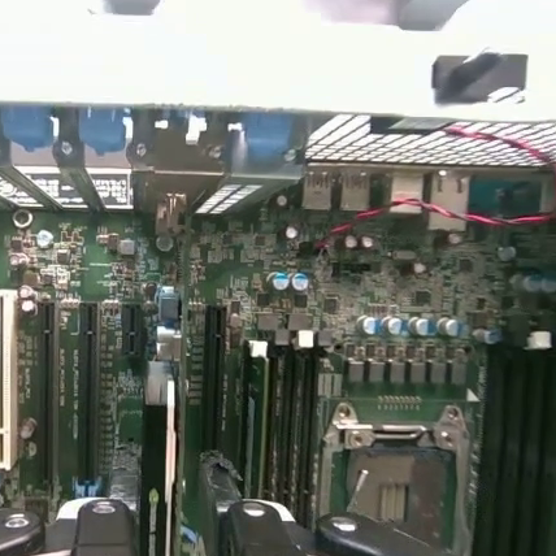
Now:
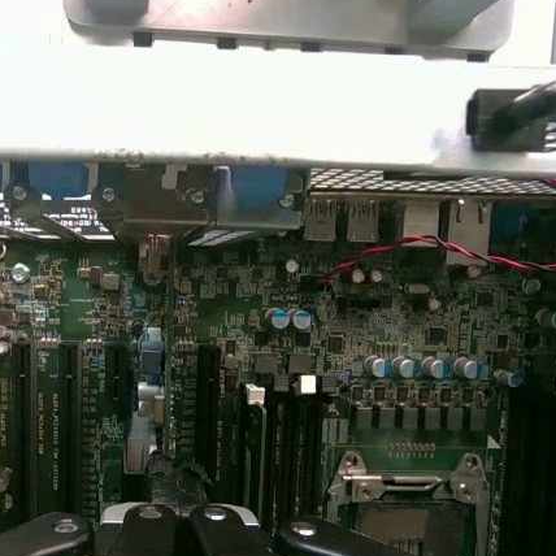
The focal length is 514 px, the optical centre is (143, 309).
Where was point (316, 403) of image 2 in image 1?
[313, 357]
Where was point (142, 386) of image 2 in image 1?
[160, 330]
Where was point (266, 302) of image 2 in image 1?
[268, 266]
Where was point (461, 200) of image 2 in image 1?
[442, 172]
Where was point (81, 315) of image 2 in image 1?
[99, 277]
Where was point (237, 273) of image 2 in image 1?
[241, 240]
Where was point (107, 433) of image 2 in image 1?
[122, 386]
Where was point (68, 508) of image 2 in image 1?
[86, 456]
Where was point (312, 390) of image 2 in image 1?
[310, 344]
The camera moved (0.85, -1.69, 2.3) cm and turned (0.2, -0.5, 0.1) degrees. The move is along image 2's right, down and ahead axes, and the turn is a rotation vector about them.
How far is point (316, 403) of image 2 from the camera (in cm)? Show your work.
In image 1: (313, 357)
Lens distortion: small
Corrected for the turn = (313, 357) rotated by (-0.2, 0.5, -0.1) degrees = (318, 359)
Shift in y = 359 − 403 = -44 px
Pixels from centre = 359 − 309 = 50 px
Depth = (focal length × move down − pixels from centre × move ahead) / shift = (514 × (-1.69) − 50 × 2.3) / (-44) = (-868.66 − 115) / (-44) = -983.66 / (-44) = 22.4 cm
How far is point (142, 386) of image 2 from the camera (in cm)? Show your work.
In image 1: (160, 330)
Lens distortion: small
Corrected for the turn = (160, 330) rotated by (-0.2, 0.5, -0.1) degrees = (165, 332)
Shift in y = 332 − 386 = -54 px
Pixels from centre = 332 − 309 = 23 px
Depth = (focal length × move down − pixels from centre × move ahead) / shift = (514 × (-1.69) − 23 × 2.3) / (-54) = (-868.66 − 52.9) / (-54) = -921.56 / (-54) = 17.1 cm
